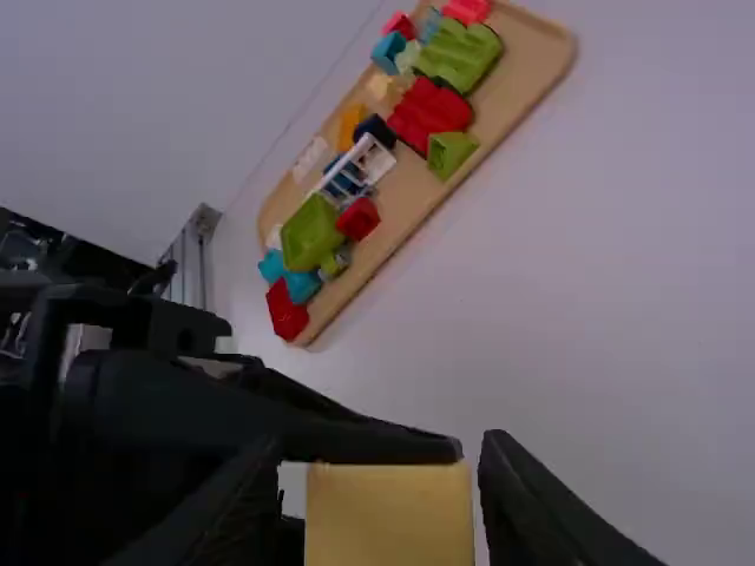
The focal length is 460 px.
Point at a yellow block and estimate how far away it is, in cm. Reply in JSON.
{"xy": [389, 519], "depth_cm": 9.0}
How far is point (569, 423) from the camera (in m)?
0.263
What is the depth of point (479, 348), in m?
0.324
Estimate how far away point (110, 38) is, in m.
0.579
